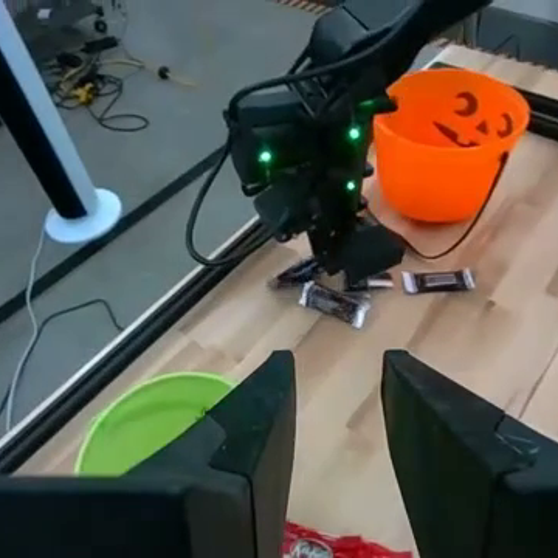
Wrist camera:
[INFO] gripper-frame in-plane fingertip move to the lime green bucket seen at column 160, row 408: left 5.0 in / down 7.6 in
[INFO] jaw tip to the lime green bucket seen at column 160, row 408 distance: 14.0 in
